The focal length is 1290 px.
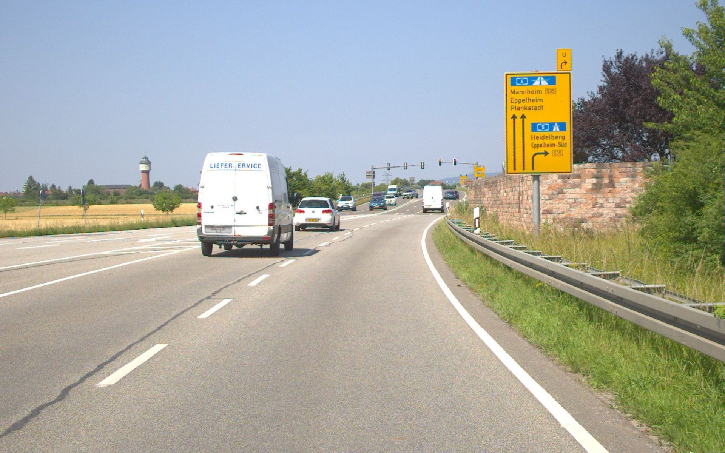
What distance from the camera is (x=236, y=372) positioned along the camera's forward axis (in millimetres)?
11311

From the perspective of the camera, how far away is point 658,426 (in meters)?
8.60

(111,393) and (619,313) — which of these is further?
(619,313)

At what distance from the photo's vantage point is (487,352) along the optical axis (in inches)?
508

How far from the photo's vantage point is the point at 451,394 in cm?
1012

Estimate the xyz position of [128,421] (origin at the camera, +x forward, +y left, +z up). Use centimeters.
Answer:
(883, 158, -135)

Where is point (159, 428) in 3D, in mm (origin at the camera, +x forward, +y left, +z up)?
(8703, 1350, -1380)

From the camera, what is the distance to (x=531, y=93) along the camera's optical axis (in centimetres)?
3696

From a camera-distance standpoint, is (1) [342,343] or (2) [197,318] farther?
(2) [197,318]

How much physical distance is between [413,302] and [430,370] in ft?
23.9

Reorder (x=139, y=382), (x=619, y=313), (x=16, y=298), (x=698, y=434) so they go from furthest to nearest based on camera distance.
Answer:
(x=16, y=298)
(x=619, y=313)
(x=139, y=382)
(x=698, y=434)

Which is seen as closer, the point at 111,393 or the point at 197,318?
the point at 111,393

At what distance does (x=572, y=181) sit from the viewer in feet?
134

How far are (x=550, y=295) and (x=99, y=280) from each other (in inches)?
379

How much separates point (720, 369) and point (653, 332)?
6.35 feet

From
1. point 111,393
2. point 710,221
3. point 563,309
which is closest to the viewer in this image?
point 111,393

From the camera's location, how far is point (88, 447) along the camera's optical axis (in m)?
7.99

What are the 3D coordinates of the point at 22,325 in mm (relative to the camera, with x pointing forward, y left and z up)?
(15209, 3975, -1214)

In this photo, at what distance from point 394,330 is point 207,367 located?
3.85 meters

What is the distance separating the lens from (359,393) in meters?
10.2

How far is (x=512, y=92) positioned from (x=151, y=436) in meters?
29.5

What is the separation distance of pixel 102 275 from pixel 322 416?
16.1 m

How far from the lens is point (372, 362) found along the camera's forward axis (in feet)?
39.8
